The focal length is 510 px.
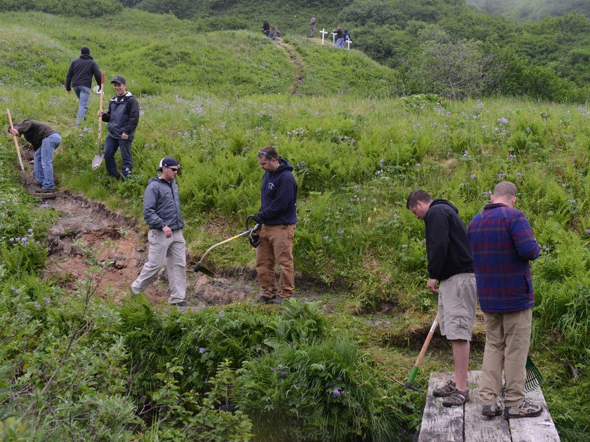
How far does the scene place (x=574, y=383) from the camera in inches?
215

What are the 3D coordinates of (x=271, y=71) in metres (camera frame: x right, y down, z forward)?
(-1.11, -7.20, 24.69)

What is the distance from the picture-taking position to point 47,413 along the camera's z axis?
396cm

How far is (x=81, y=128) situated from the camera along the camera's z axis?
12469mm

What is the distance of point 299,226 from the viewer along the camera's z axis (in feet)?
27.4

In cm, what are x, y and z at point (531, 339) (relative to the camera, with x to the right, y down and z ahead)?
(279, 140, 605)

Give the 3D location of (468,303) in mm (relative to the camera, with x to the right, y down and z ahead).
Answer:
(1671, 791, 4930)

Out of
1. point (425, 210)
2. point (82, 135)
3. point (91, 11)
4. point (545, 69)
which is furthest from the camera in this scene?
point (91, 11)

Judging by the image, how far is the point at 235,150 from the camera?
10.8 metres

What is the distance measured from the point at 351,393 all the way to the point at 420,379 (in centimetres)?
87

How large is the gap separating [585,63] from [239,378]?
1277 inches

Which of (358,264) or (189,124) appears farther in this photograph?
(189,124)

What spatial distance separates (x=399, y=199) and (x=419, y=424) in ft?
14.2

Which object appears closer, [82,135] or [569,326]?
[569,326]

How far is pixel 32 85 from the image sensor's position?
729 inches

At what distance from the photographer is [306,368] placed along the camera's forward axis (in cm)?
538

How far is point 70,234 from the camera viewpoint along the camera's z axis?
31.1 feet

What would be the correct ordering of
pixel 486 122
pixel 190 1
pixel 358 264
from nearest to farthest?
pixel 358 264, pixel 486 122, pixel 190 1

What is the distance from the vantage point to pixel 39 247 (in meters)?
8.75

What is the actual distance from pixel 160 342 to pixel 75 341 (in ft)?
6.78

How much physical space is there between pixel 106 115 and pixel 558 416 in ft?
30.3

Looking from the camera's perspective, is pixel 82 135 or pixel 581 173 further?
pixel 82 135

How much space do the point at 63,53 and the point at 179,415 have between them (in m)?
21.7
